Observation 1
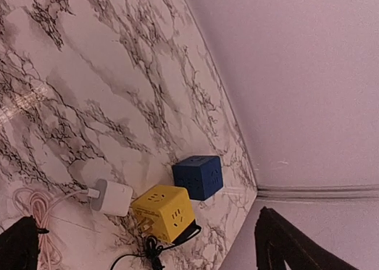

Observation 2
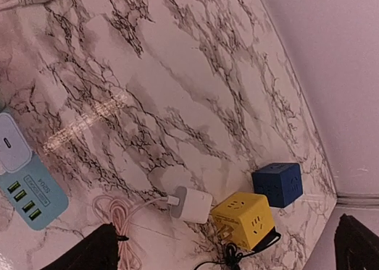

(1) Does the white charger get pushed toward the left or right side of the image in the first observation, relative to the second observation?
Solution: left
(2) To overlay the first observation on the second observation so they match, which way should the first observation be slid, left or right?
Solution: right
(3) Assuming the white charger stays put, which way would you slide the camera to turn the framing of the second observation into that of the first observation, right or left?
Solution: right
